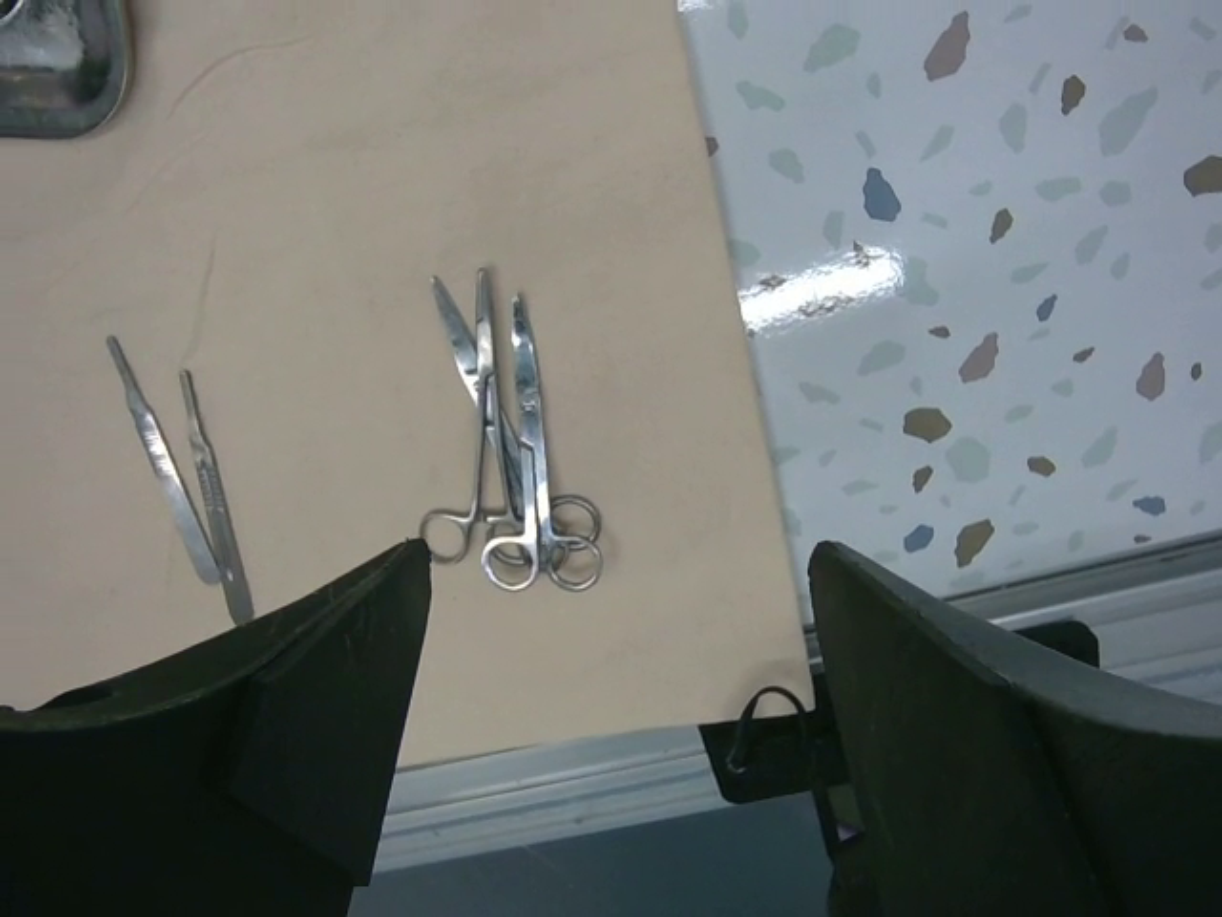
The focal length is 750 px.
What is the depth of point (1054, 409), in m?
0.324
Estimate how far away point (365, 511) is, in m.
0.348
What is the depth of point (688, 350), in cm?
31.4
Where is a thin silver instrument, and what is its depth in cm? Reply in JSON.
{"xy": [146, 421], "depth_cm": 33.1}
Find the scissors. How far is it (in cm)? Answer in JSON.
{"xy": [541, 543], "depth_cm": 35.0}
